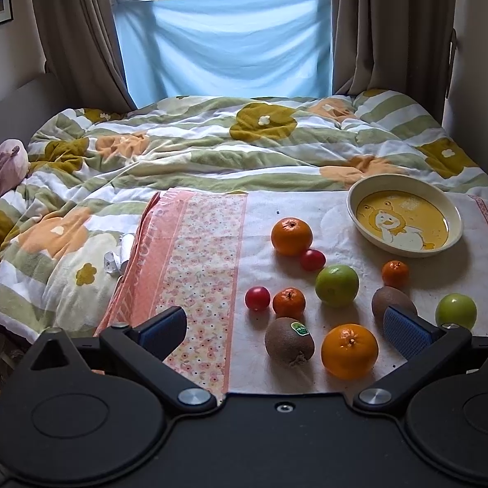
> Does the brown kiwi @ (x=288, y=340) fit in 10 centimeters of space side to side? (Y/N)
Y.
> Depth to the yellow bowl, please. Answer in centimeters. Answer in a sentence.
That's 51.6 centimeters.
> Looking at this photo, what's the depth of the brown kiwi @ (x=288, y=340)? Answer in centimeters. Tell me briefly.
About 30.0 centimeters from the camera.
